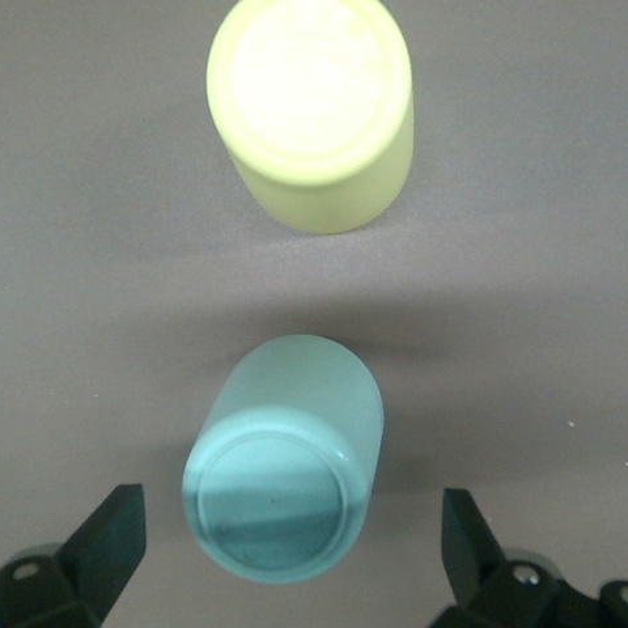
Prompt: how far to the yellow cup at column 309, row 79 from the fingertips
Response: Roughly 12.7 cm

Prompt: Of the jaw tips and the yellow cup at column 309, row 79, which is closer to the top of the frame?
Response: The yellow cup at column 309, row 79

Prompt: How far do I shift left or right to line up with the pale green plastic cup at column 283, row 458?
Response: Left: 0.3 cm

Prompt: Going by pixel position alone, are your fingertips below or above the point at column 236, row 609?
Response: Above

